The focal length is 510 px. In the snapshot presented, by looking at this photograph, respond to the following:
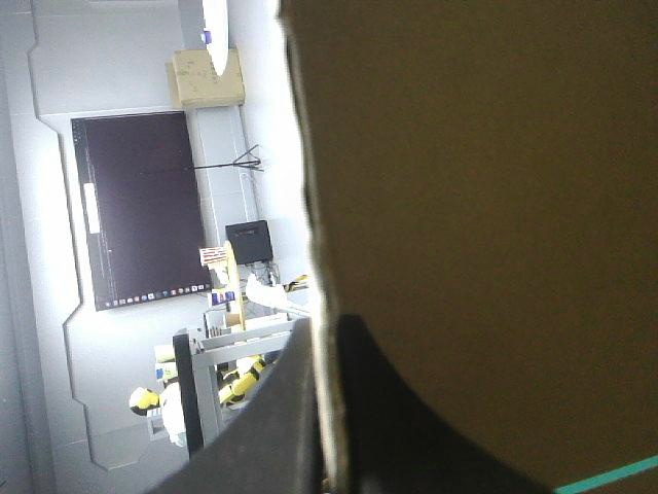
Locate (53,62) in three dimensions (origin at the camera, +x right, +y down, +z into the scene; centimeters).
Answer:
(-233.1, -137.1, 442.1)

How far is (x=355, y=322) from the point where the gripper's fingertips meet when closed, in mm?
14

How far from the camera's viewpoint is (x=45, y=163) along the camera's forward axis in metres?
4.243

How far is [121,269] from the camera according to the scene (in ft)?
13.544

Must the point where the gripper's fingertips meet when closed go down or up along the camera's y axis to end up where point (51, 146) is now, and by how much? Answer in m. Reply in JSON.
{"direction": "up", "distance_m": 0.657}

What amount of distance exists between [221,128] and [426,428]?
4777 millimetres

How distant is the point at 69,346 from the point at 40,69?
2345 millimetres

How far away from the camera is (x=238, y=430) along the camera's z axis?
0.240ft

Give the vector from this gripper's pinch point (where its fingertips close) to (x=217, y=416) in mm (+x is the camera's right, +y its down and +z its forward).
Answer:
(-348, 598, 1531)

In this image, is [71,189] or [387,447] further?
[71,189]

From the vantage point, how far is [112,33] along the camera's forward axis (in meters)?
4.593

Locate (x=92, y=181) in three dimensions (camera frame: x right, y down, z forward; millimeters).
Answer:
(-1922, -329, 4227)

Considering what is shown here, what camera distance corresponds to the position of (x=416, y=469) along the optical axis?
6.2cm

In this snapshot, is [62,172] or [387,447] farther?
[62,172]

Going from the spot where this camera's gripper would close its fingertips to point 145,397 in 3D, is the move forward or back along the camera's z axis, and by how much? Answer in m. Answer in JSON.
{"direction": "forward", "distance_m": 2.500}

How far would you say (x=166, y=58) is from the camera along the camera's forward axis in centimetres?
466.2

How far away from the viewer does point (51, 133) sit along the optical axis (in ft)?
14.131

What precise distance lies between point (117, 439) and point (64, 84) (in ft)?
9.684

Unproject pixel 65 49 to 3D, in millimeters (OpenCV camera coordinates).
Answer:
(-2255, -1492, 4464)

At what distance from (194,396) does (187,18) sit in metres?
4.133

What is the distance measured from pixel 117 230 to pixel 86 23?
191.2cm

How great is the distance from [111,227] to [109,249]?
0.587 feet

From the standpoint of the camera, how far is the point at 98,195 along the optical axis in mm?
4217

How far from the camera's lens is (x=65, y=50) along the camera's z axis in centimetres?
446.2

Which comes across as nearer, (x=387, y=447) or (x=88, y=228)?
(x=387, y=447)
